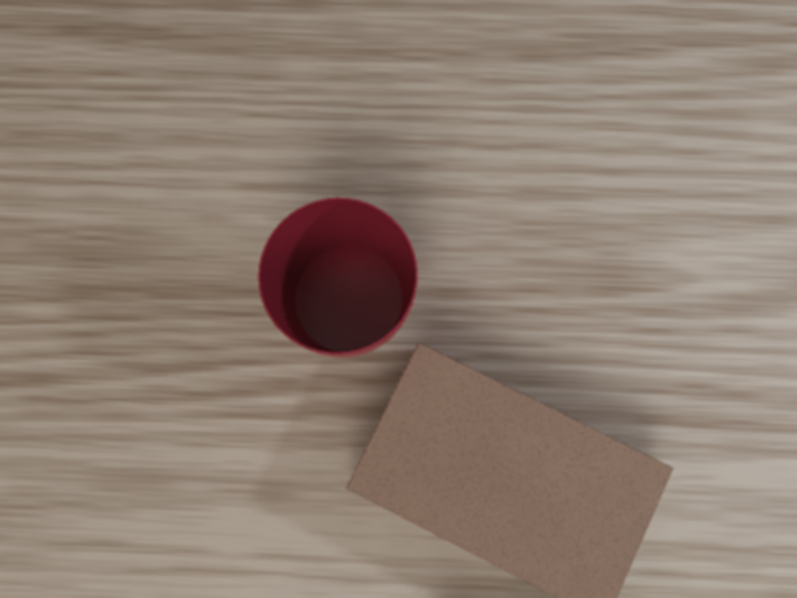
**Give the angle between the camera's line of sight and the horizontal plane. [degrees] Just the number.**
81

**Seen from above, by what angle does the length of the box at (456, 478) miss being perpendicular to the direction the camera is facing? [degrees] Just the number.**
26

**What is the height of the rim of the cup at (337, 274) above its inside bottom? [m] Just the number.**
0.09

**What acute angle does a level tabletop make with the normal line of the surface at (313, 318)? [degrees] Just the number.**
90

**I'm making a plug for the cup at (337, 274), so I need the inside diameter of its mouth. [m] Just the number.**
0.09

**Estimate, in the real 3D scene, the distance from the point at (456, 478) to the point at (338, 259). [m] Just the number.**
0.16

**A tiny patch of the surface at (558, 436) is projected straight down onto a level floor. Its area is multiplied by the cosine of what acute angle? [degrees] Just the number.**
0

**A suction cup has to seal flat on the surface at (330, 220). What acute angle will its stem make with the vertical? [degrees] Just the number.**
85

